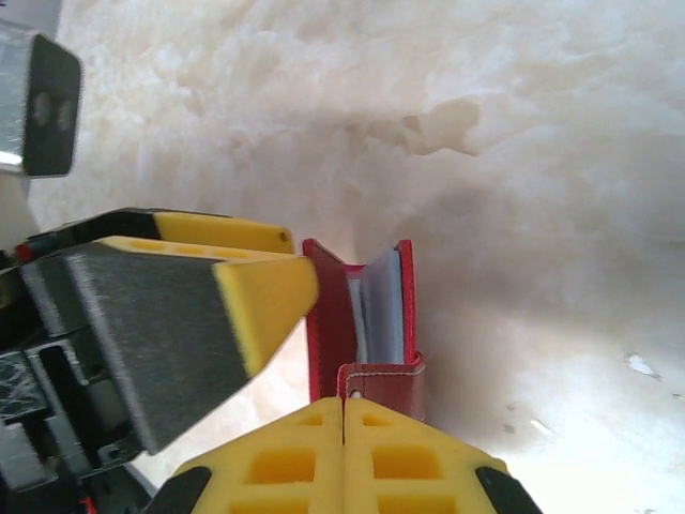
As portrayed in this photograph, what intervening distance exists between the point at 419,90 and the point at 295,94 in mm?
85

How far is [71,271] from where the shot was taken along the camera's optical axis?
0.336ft

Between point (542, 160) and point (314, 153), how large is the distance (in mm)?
126

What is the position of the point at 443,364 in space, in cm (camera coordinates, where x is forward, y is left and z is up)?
(19.3, -4.6, -4.7)

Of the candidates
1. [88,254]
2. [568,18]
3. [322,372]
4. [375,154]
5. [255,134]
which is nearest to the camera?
[88,254]

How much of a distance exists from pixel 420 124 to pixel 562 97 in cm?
6.4

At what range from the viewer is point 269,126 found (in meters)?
0.271

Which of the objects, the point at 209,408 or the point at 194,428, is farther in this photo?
the point at 194,428

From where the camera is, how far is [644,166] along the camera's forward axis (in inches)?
6.07

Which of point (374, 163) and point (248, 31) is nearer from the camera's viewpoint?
point (374, 163)

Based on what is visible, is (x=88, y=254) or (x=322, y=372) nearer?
(x=88, y=254)

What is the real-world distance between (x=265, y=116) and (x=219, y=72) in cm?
6.6

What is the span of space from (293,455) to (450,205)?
15.1 cm

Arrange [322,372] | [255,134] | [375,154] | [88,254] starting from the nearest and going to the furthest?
[88,254], [322,372], [375,154], [255,134]

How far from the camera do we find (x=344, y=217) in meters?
0.231

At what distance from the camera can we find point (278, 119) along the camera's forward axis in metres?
0.266

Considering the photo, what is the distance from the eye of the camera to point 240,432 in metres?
0.267

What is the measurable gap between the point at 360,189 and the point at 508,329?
103mm

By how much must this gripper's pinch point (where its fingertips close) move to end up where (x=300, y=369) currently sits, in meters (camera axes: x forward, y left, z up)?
(0.149, 0.025, -0.027)

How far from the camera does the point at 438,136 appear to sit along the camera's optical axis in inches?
7.98

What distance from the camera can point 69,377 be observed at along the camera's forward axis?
115 mm

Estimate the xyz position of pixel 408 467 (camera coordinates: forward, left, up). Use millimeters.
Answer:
(72, -11, -35)

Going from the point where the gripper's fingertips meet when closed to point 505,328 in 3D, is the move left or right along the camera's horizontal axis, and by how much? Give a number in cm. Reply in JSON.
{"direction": "right", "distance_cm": 6.9}

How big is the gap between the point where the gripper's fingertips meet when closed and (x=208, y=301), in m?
0.047

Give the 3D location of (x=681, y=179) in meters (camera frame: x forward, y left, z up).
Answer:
(0.148, -0.120, 0.029)

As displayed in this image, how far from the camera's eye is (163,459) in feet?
1.018

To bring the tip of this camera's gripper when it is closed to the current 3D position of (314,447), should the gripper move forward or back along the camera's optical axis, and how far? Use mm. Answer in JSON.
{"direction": "back", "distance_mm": 23}
